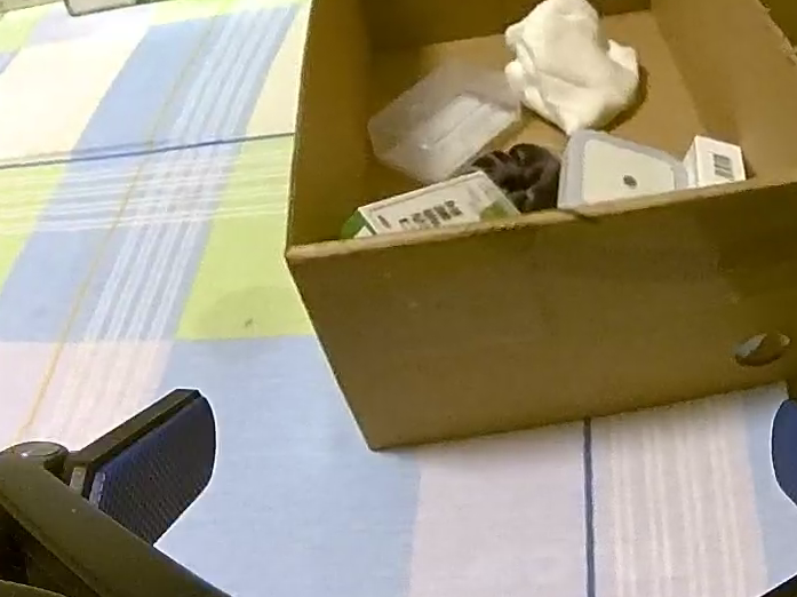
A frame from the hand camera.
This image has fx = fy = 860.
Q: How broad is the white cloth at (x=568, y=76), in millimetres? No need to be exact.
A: ~83 millimeters
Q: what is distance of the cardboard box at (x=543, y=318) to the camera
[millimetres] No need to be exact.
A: ~328 millimeters
